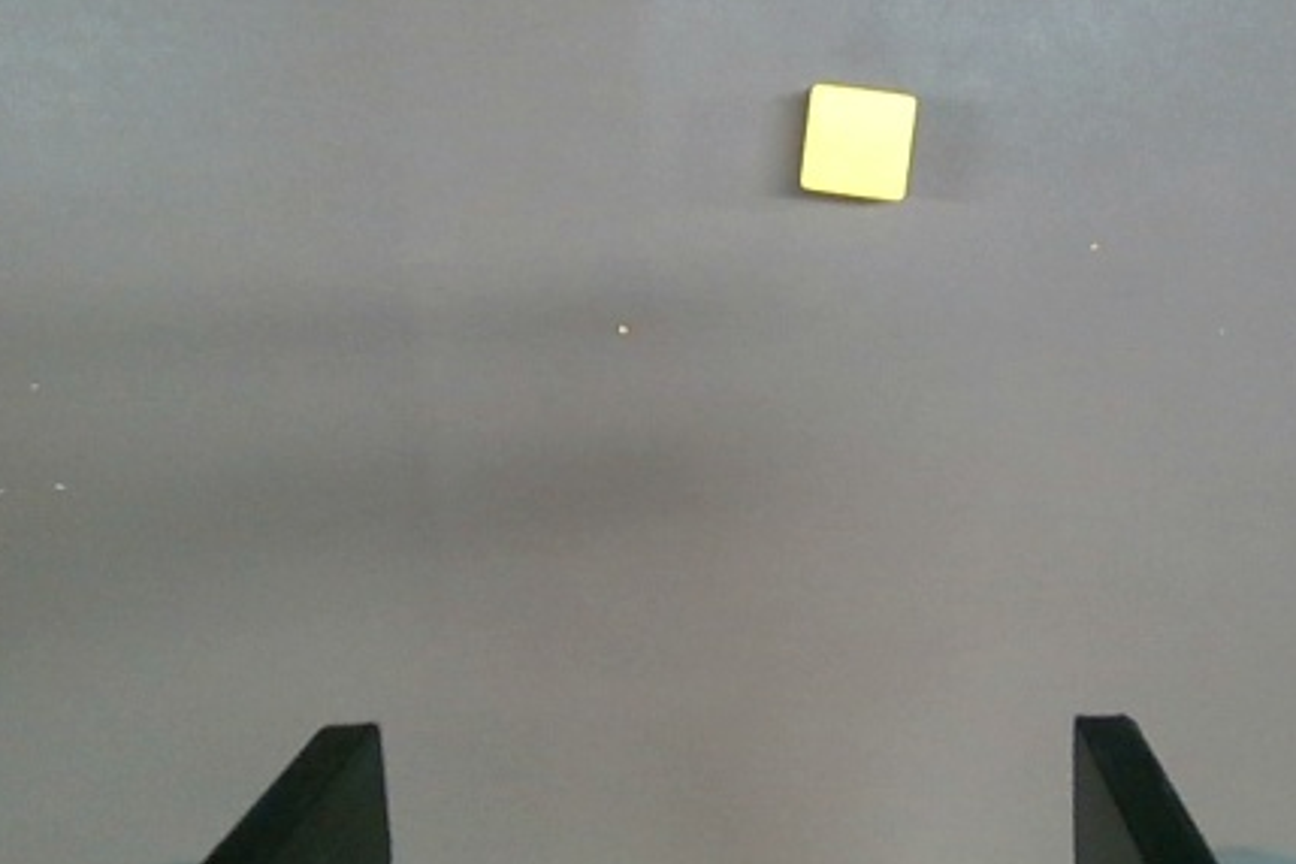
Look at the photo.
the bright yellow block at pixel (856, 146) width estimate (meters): 0.050
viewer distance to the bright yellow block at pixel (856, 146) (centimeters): 55.0
